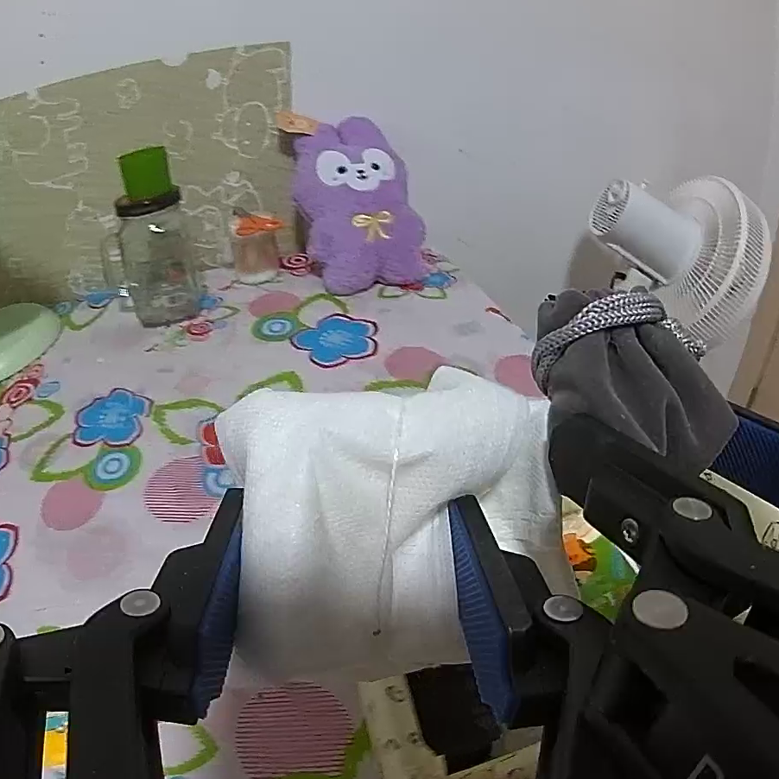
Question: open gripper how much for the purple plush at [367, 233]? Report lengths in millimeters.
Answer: I'd say 116 mm.

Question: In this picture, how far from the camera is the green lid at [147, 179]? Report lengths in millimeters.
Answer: The green lid at [147, 179] sits about 483 mm away.

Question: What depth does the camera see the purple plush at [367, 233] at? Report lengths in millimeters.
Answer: 565 mm.

